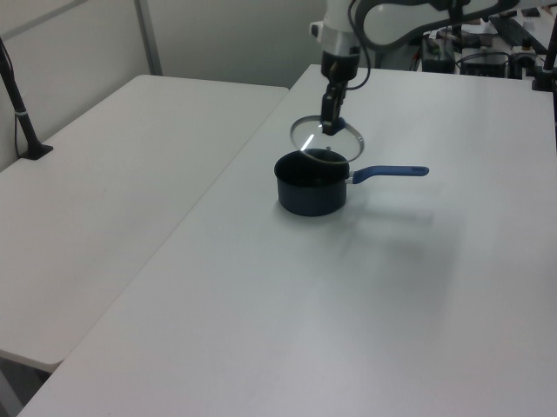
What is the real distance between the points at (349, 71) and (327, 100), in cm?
7.0
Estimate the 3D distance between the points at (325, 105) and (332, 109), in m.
0.017
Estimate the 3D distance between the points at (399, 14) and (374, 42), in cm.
6.0
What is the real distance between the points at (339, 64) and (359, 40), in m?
0.059
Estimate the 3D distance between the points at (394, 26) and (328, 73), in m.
0.212
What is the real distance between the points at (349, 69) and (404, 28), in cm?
19.1
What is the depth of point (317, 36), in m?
1.059
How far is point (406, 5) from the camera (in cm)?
84.8
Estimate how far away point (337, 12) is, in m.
0.971
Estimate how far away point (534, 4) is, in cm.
84.1
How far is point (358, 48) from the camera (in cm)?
101.1
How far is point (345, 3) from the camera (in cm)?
95.2
